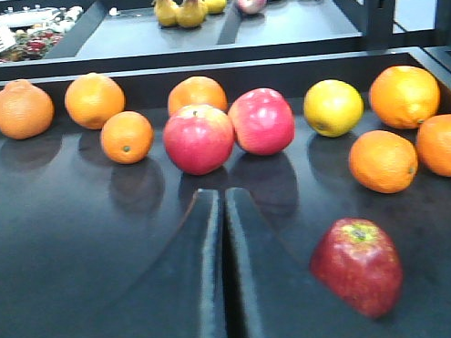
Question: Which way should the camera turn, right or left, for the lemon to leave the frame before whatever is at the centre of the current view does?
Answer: left

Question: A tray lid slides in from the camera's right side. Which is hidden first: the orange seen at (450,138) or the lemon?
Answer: the orange

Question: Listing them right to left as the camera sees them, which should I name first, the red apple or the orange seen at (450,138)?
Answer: the orange

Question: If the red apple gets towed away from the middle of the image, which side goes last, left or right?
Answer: left

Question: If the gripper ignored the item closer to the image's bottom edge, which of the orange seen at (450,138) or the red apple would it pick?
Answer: the orange

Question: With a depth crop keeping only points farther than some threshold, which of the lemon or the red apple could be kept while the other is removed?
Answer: the lemon

